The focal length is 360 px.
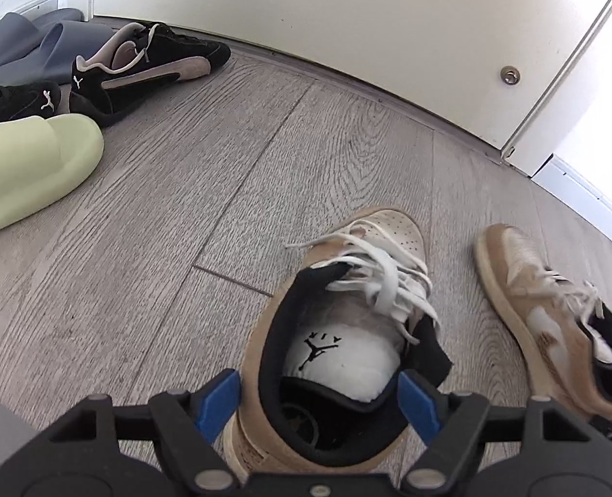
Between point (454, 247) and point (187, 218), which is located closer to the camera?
point (187, 218)

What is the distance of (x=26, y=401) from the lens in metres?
0.171

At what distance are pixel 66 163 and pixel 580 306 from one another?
1.550 feet

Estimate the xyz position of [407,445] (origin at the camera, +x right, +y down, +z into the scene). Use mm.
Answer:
(72, 139, 223)

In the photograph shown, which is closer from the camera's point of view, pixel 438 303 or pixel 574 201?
pixel 438 303

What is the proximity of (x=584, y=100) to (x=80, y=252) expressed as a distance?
662mm

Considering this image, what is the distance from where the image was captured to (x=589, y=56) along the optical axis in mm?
346

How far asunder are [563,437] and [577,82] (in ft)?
1.816

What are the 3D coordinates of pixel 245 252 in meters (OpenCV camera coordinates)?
(-0.049, 0.003, 0.292)

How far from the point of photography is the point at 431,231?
372 millimetres

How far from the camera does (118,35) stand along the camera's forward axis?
0.317 m

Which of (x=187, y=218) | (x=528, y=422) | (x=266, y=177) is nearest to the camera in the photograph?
(x=528, y=422)

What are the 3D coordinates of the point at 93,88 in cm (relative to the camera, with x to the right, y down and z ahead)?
(-21.1, -16.5, 29.1)

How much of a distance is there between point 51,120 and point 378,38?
0.435 m

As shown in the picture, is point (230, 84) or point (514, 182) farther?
point (514, 182)

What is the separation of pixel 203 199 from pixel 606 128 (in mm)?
610

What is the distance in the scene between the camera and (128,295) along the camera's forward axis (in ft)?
0.789

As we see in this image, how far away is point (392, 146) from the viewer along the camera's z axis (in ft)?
1.479

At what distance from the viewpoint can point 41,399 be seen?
0.578ft

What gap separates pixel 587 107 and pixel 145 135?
610mm

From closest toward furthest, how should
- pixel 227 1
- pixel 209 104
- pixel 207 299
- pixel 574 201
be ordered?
pixel 207 299 → pixel 209 104 → pixel 227 1 → pixel 574 201

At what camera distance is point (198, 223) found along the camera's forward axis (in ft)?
0.973

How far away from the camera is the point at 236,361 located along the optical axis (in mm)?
235
